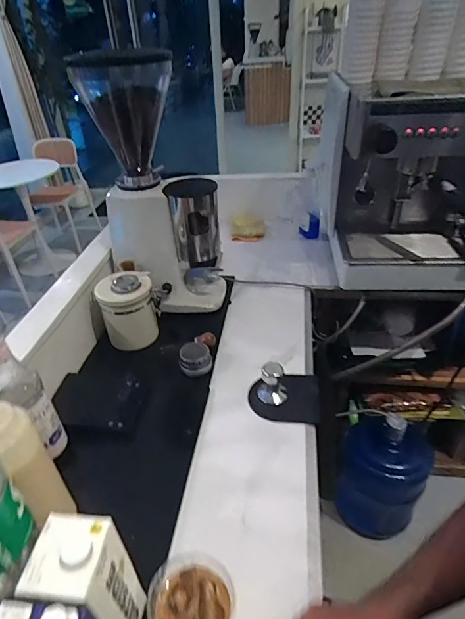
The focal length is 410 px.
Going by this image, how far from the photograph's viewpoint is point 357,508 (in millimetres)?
1225

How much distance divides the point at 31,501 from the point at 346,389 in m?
1.06

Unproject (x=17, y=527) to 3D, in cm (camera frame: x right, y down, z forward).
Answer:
(-23.5, 23.8, 43.1)

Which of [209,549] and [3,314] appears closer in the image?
[209,549]

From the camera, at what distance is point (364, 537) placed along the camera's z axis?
1312 mm

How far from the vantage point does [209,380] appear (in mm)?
847

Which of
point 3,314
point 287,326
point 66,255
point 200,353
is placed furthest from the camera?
point 66,255

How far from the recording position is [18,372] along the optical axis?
1.948 ft

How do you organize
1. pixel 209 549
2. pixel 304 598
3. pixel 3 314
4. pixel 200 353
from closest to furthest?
pixel 304 598, pixel 209 549, pixel 200 353, pixel 3 314

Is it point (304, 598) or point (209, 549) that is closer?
point (304, 598)

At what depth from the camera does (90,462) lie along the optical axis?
0.71 metres

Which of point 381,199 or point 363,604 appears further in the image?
point 381,199

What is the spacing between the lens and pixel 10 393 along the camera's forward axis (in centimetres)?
59.2

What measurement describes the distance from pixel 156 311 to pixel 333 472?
711 mm

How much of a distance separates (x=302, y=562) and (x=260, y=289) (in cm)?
67.4

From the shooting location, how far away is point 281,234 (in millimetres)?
1271

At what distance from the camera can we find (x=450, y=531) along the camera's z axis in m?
0.39

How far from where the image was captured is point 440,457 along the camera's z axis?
1.42 metres

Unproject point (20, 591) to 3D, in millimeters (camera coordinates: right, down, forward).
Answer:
(-198, 262, 365)

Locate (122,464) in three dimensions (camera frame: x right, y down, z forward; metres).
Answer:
(-0.197, 0.277, 0.715)

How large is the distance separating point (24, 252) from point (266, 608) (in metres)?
2.53

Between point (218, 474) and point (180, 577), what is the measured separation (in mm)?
215

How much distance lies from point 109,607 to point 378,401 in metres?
1.14
